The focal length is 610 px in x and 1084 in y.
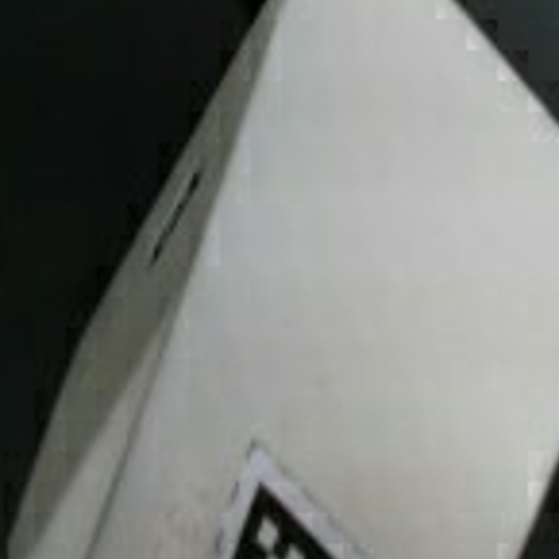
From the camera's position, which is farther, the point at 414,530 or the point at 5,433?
the point at 5,433

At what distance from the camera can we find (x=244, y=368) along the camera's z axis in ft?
0.296

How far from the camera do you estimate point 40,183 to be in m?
0.250

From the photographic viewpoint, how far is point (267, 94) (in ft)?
0.283

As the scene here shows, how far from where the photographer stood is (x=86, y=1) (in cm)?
24.3

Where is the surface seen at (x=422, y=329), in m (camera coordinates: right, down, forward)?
(0.022, 0.004, 0.092)

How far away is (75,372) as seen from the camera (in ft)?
0.766

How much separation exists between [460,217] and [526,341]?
0.050 ft

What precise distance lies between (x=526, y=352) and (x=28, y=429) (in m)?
0.224

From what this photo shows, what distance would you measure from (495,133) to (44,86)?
203 millimetres

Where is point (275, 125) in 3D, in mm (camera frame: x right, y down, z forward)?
(-1, -12, 87)

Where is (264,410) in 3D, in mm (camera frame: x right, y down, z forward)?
(-2, 11, 91)

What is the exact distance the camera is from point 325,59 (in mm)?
87

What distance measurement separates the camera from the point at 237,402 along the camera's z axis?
91 mm

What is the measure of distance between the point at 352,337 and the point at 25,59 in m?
0.196

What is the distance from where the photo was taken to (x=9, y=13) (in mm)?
240

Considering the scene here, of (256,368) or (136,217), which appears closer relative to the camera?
(256,368)

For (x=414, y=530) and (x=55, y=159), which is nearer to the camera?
(x=414, y=530)

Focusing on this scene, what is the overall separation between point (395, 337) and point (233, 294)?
0.97 inches

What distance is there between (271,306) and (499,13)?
21.2 cm

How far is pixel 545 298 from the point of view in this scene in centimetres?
9.2
